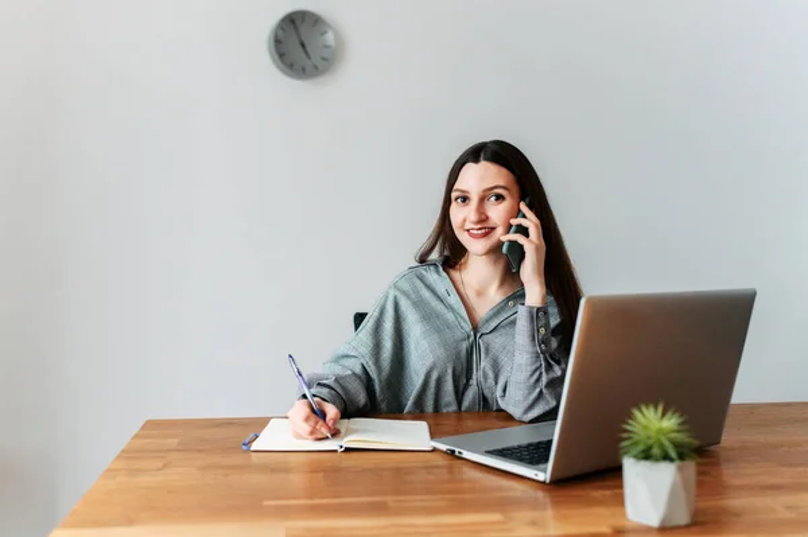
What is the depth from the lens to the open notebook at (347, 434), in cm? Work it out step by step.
Edge pixels: (258, 434), (429, 434)
Physical size across the line of sight ≈ 32.1 cm
Size in pixels = 429 − 258 = 171 px
Focal length ≈ 880 px
Depth = focal length × physical size ÷ size in pixels = 880 × 32.1 ÷ 171 = 165.2 cm
